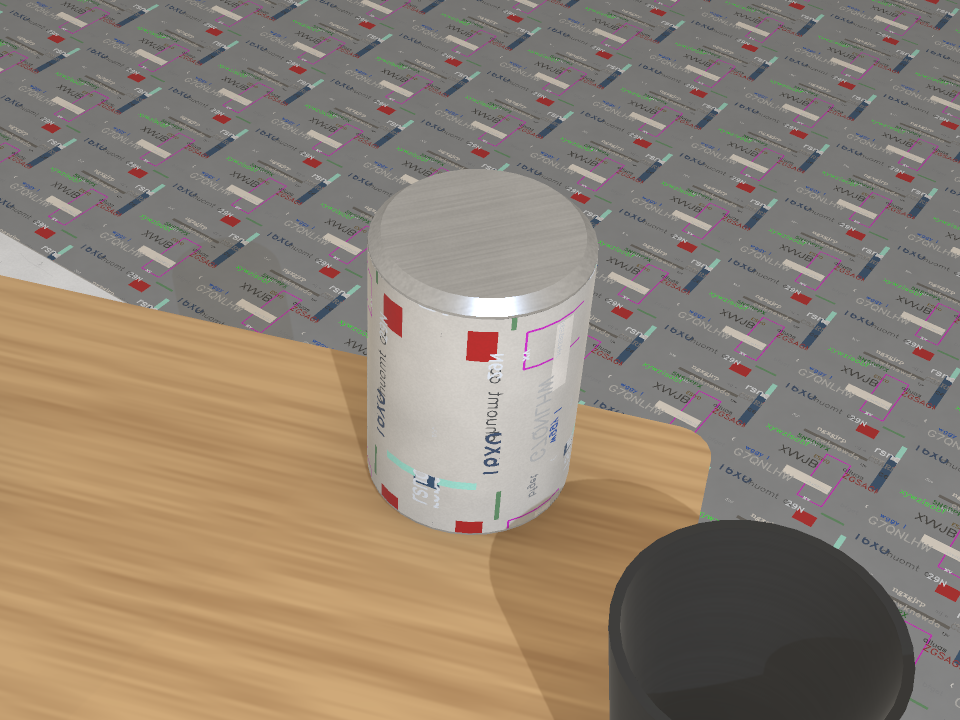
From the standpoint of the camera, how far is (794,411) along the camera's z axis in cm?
188.7

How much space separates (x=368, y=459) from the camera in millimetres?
534

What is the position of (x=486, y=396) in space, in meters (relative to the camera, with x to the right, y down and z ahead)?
(0.002, 0.012, 0.471)

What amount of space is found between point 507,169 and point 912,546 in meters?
0.849

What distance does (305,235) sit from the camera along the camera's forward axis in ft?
6.866

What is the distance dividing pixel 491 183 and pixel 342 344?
1.455 metres

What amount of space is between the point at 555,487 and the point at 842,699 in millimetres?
145

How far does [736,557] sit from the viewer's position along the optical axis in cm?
41.1

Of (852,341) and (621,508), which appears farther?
(852,341)

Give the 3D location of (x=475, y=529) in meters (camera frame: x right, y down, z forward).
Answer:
(-0.002, 0.059, 0.516)

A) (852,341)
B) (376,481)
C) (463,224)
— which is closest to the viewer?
(463,224)

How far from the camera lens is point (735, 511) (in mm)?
1758

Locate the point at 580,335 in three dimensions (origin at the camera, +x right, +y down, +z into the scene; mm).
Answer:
(33, -8, 479)

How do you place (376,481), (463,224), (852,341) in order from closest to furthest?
(463,224), (376,481), (852,341)

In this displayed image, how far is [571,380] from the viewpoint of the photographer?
0.490 metres

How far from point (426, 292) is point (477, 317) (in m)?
0.018

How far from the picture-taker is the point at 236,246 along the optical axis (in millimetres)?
2067

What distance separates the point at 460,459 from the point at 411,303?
65mm

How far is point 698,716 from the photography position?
1.476ft

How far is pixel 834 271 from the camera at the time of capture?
2097mm

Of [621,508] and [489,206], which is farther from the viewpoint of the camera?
[621,508]

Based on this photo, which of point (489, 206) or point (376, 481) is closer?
point (489, 206)

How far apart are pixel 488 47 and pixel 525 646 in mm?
2086
